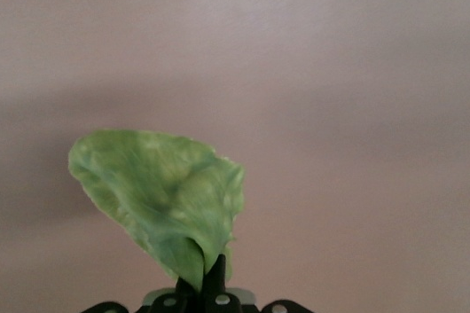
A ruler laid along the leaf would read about 8cm.
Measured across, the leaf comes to 5cm.
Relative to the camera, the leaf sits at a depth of 15cm.
